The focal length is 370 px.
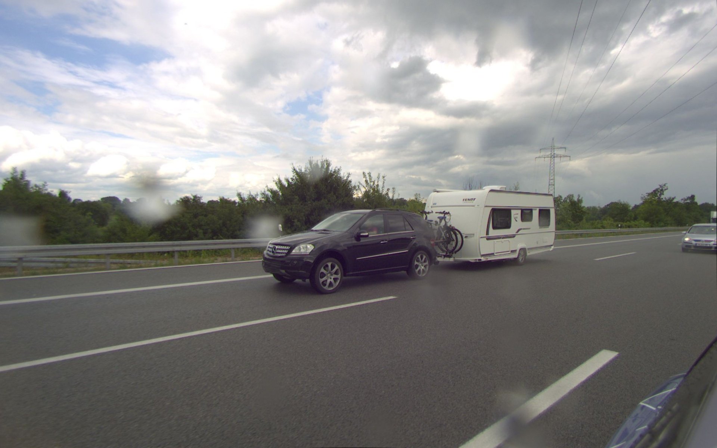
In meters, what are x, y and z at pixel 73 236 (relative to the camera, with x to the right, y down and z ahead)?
(-13.34, 0.76, 17.67)

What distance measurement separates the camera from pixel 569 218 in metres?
49.8

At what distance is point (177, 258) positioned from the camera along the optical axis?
48.7 ft

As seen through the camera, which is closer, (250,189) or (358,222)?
(358,222)

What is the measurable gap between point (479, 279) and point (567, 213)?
48.6 m

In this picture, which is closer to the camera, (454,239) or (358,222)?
(358,222)

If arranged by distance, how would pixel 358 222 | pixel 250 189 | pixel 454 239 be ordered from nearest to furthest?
1. pixel 358 222
2. pixel 454 239
3. pixel 250 189

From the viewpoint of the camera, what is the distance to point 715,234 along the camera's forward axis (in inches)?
725

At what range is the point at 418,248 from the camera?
9445 mm

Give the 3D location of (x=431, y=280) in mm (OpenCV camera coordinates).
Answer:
(1912, 1430, 9095)

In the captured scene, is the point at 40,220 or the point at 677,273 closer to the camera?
the point at 677,273

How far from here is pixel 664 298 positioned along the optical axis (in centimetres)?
702

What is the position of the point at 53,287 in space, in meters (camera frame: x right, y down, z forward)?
(-6.41, 1.39, 7.92)

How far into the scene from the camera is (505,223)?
11966 millimetres

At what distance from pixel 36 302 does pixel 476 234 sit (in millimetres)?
10467

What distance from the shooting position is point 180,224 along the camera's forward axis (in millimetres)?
18617

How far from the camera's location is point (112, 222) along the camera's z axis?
70.0 ft

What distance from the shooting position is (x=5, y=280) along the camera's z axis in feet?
29.1

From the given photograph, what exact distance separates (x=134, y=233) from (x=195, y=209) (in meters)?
3.42

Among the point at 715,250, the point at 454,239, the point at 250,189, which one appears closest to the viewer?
the point at 454,239

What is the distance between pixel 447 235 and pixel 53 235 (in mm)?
17068

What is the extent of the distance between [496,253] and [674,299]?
187 inches

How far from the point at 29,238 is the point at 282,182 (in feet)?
42.5
